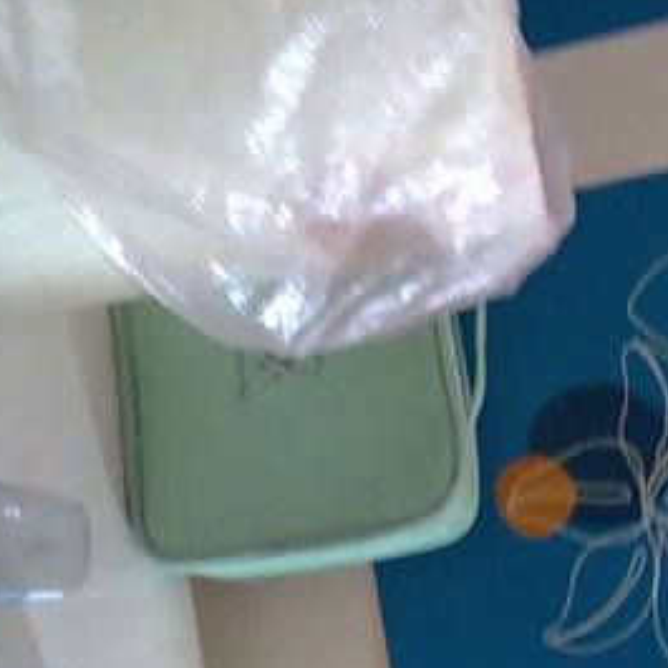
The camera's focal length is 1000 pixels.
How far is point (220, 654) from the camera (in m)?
0.791
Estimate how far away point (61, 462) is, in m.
0.586
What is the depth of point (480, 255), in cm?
22.9
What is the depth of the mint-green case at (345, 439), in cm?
66.7
